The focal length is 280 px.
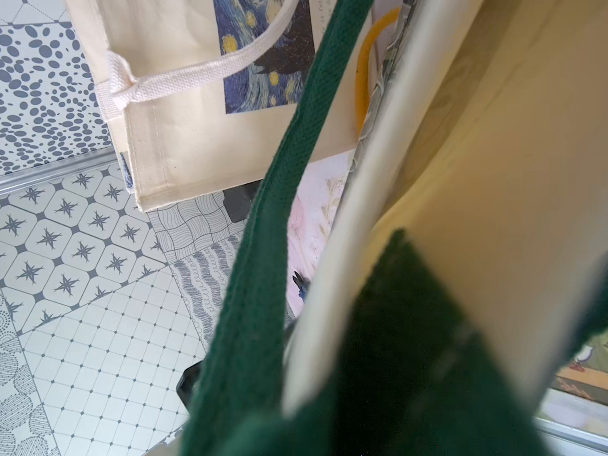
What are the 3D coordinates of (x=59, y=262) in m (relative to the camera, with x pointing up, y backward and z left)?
(-0.079, -0.632, 0.597)

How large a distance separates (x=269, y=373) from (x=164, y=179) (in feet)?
0.70

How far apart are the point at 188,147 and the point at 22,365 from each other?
0.70 metres

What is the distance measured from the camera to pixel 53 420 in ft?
1.87

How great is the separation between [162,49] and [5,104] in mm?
513

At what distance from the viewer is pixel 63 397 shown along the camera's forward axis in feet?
1.93

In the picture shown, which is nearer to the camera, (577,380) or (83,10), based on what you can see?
(83,10)

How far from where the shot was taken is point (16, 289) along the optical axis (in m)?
0.58

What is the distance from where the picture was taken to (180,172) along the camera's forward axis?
239mm

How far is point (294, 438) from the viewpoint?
0.06m

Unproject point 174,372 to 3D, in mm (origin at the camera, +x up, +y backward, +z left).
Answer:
(-342, -698, 331)

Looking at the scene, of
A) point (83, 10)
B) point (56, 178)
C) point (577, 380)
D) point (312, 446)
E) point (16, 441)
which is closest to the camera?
point (312, 446)

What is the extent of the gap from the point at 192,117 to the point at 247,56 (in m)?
0.07

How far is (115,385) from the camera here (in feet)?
2.08

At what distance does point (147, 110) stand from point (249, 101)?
9.6cm

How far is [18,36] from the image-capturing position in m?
0.37

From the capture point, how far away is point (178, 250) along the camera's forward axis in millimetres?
766

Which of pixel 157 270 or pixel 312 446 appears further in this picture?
pixel 157 270

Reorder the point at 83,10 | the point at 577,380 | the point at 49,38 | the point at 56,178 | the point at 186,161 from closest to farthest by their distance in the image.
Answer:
1. the point at 186,161
2. the point at 83,10
3. the point at 577,380
4. the point at 49,38
5. the point at 56,178

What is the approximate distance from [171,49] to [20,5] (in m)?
0.36

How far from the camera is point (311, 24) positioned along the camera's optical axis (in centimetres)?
31.4

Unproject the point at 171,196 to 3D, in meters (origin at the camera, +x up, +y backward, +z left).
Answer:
(0.026, -0.237, 0.118)

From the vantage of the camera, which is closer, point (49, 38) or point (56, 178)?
point (49, 38)
